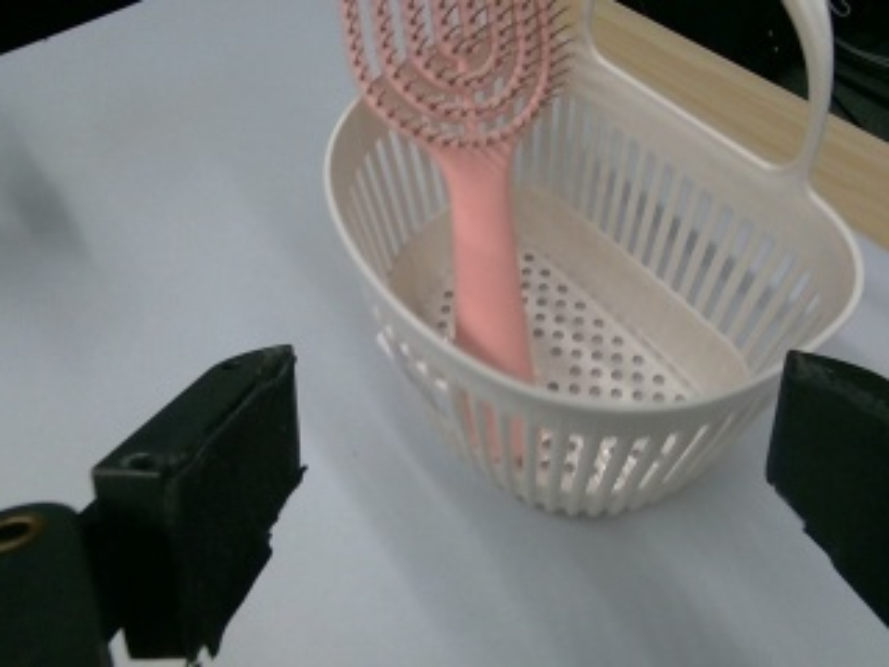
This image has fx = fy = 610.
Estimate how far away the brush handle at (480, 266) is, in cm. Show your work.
Actual span ≈ 2.1 cm
Edge pixels: (454, 269), (517, 263)
Span in the image = √((517 − 454)² + (269 − 263)²) = 63 px
Depth = focal length × actual span / span in the image = 610 × 2.1 / 63 = 20.3 cm
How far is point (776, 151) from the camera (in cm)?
35.2
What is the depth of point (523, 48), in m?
0.197
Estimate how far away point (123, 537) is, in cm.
6.3
